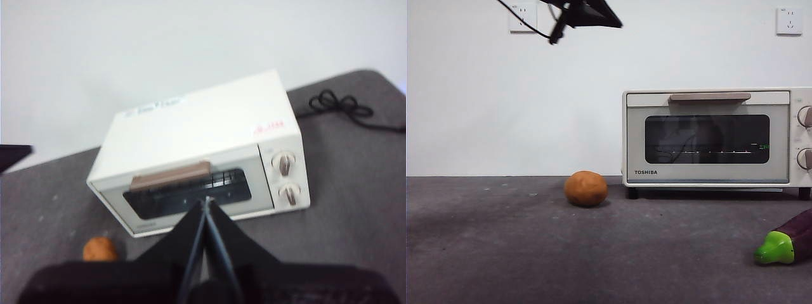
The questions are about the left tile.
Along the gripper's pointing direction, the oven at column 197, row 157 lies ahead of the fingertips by 29.5cm.
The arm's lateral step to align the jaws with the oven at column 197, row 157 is 1.6cm left.
